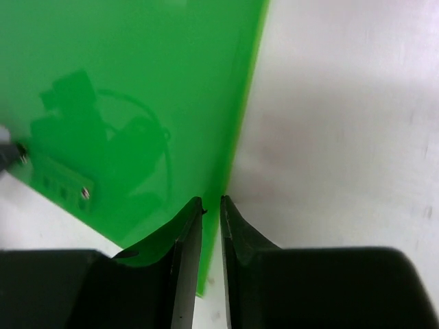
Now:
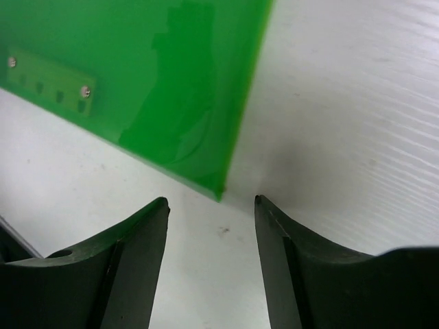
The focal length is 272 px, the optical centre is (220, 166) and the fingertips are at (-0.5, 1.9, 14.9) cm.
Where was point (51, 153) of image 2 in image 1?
[59, 235]
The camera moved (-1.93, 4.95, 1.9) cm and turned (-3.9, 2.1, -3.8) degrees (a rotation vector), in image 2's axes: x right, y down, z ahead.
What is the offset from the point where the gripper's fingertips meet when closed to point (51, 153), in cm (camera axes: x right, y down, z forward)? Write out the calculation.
Match in image 1: (59, 235)
Lens distortion: small
With the camera's turn undone = (59, 235) rotated by (3.9, -2.1, 3.8) degrees = (44, 206)
Shift in y = 206 - 153 = 53 px
Pixels from centre = 206 - 166 = 40 px
Depth = (focal length * move down - pixels from centre * move ahead) / shift = (272 * 4.95 - 40 * 1.9) / 53 = (1346.4 - 76) / 53 = 1270.4 / 53 = 24.0 cm
Right of the camera ≈ -15.2 cm
Down from the camera ≈ -1.2 cm
Offset = (right, down, depth) - fingertips = (-15.2, -1.2, 24.0) - (-0.5, 1.9, 14.9) = (-14.7, -3.1, 9.1) cm
Between the fingers? no
